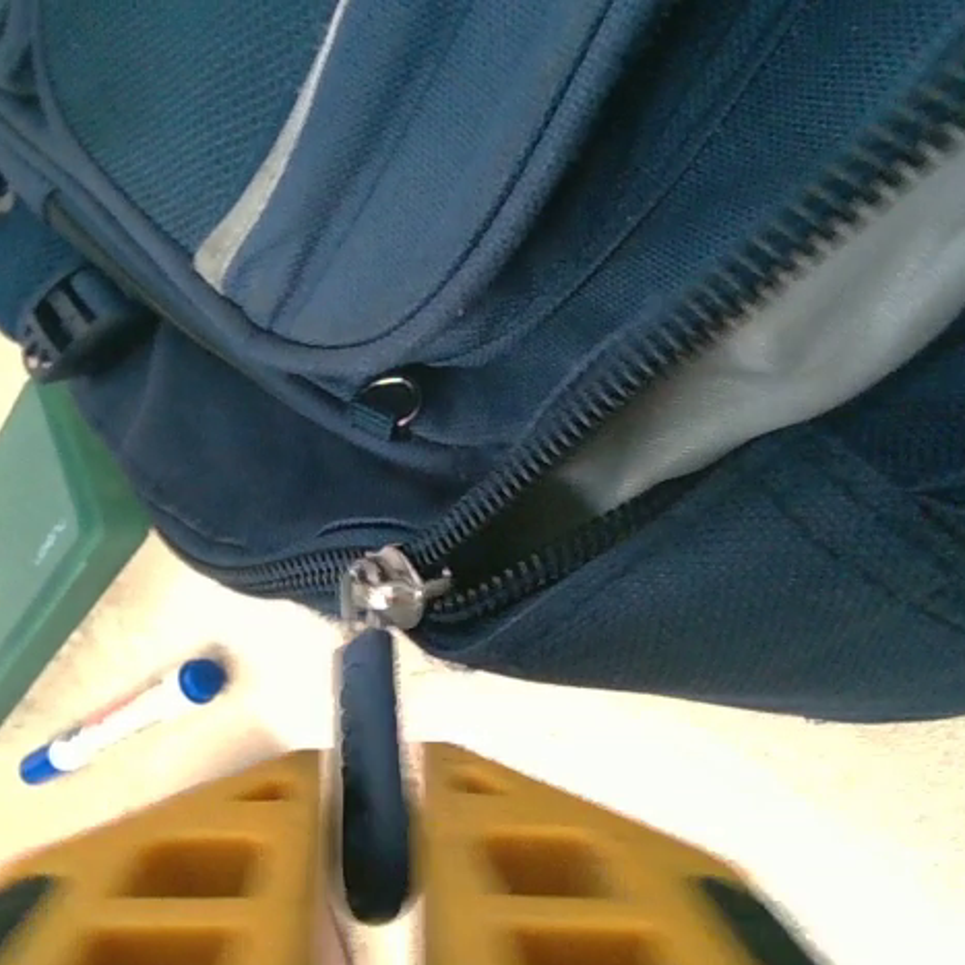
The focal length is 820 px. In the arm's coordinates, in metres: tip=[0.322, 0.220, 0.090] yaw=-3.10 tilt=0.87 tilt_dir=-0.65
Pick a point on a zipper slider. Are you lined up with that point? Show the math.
Zipper slider: at (383, 589)
Going straight down, the gripper lands at: (667, 686)
Offset right in the picture ≈ -0.001 m
Offset up in the picture ≈ 0.023 m
Picture right, in the arm's axes = (cos(yaw), sin(yaw)) = (cos(-3.10), sin(-3.10)) = (-0.999, -0.042)
Picture up, in the arm's axes = (-sin(yaw), cos(yaw)) = (0.042, -0.999)
Move = offset right · picture right + offset up · picture up = -0.001 · (-0.999, -0.042) + 0.023 · (0.042, -0.999) = (0.002, -0.023) m
Goal = tip + move = (0.322, 0.220) + (0.002, -0.023) = (0.324, 0.197) m
Length of the move = √(0.002² + (-0.023)²) = 0.023 m
Lined up (within 0.02 m)? 0.023 ≥ 0.02, so no
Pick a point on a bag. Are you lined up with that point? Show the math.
Bag: at (470, 187)
Going straight down, the gripper lands at: (667, 686)
Offset right in the picture ≈ 0.004 m
Offset up in the picture ≈ 0.073 m
Picture right, in the arm's axes = (cos(yaw), sin(yaw)) = (cos(-3.10), sin(-3.10)) = (-0.999, -0.042)
Picture up, in the arm's axes = (-sin(yaw), cos(yaw)) = (0.042, -0.999)
Move = offset right · picture right + offset up · picture up = 0.004 · (-0.999, -0.042) + 0.073 · (0.042, -0.999) = (-0.001, -0.073) m
Goal = tip + move = (0.322, 0.220) + (-0.001, -0.073) = (0.321, 0.147) m
Length of the move = √((-0.001)² + (-0.073)²) = 0.073 m
Lined up (within 0.02 m)? 0.073 ≥ 0.02, so no
